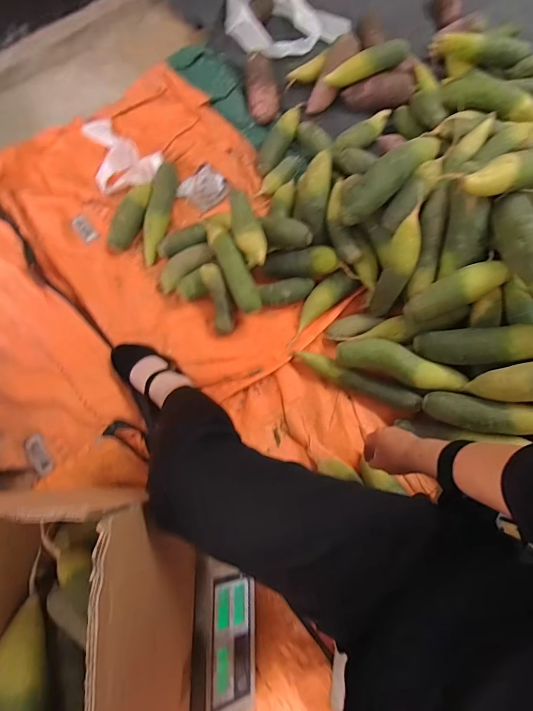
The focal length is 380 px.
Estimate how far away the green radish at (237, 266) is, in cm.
80.0
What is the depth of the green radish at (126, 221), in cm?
89.6
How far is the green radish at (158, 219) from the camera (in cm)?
88.4
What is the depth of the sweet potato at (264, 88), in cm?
98.5
